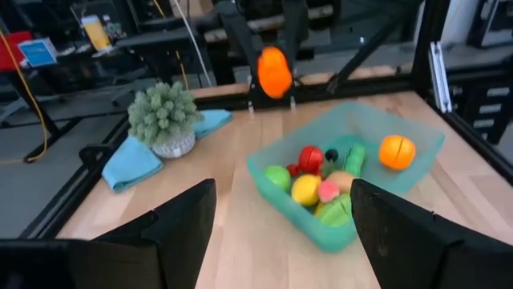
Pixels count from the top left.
need to line the fingers up with the orange toy pumpkin at (397, 145), which way, left or right?
Answer:
Right.
fingertips to the orange toy pumpkin at (397, 145), forward component along the tool axis only, in centimetres? No need to be exact. Say it as you would aloud.
Answer:
Twenty-nine centimetres.
